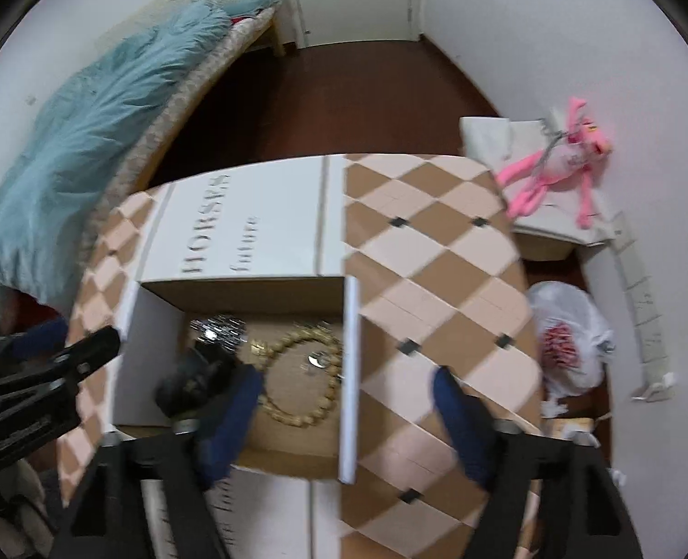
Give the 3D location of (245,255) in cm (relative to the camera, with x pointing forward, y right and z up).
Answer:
(27.0, -9.8, 2.5)

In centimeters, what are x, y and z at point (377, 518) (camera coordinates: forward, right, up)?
(15.7, 2.6, -18.1)

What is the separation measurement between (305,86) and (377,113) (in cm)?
52.7

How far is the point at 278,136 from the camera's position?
107.7cm

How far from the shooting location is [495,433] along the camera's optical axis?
69 mm

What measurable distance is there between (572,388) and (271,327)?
67.9 cm

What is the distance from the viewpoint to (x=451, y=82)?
3.983 ft

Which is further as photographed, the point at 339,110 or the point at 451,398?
the point at 339,110

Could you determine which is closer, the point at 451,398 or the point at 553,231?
the point at 451,398

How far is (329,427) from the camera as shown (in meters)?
0.194

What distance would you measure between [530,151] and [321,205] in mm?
718

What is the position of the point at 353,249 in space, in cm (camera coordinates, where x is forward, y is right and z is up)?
(26.0, 0.8, 2.8)

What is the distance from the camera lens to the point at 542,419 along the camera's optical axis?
0.569 feet

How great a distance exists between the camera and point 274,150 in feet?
3.388

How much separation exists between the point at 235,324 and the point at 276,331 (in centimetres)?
3.9

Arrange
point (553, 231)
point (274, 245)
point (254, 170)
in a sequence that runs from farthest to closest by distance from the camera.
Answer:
1. point (553, 231)
2. point (254, 170)
3. point (274, 245)

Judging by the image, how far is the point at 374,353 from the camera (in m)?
0.217

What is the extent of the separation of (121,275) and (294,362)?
268 mm

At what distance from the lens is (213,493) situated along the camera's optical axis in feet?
0.565

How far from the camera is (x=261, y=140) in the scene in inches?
42.51

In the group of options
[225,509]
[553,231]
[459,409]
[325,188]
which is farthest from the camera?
[553,231]

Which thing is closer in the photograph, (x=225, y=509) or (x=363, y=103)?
(x=225, y=509)

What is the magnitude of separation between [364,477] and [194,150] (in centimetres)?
143.3
